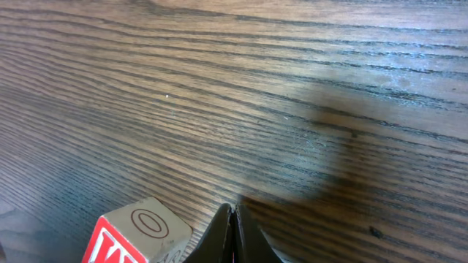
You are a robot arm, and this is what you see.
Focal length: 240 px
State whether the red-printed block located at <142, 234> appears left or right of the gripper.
left

